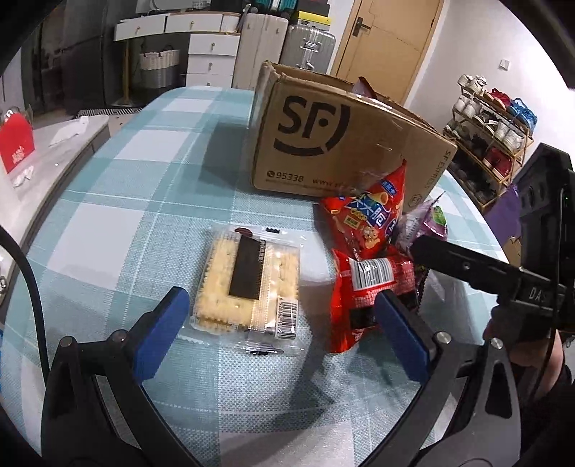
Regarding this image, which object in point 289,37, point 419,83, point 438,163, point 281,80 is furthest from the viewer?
point 419,83

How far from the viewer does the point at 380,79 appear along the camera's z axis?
200.2cm

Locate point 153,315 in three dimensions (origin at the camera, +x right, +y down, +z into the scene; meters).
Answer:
(-0.052, 0.036, 0.073)

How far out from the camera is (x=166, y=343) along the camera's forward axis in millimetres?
74

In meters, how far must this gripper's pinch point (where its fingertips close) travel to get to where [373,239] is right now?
0.073

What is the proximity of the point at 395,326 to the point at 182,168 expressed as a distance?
0.213 meters

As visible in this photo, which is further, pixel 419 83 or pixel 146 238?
pixel 419 83

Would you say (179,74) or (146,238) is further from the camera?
(179,74)

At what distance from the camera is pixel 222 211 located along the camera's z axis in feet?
0.570

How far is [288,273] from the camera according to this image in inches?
5.07

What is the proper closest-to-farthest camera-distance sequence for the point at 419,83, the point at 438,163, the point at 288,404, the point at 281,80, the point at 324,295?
the point at 288,404 < the point at 281,80 < the point at 324,295 < the point at 438,163 < the point at 419,83

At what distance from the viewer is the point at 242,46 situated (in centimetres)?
117.8

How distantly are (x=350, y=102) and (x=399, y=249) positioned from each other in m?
0.108

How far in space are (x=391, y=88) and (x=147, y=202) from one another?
293.9 cm

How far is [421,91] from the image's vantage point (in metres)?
2.023

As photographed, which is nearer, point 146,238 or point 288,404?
point 288,404

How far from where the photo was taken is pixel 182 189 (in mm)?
179

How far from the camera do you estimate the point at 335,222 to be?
175 millimetres

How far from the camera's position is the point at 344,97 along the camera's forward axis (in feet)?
0.426

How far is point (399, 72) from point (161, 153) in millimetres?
2912

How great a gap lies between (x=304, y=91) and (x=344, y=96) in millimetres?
28

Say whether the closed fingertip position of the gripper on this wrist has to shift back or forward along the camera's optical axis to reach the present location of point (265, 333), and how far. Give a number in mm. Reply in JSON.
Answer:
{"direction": "back", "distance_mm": 28}

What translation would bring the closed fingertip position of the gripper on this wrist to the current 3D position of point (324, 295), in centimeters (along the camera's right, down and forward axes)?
(2.9, 1.2, 1.5)

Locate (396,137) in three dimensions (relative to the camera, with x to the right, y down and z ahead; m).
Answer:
(0.093, -0.073, 0.154)

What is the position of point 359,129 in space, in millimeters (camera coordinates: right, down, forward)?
(58, -74, 149)

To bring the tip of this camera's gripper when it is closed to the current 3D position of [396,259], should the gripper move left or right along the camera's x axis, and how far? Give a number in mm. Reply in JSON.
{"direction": "right", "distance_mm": 72}

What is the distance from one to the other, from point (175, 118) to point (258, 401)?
34.4cm
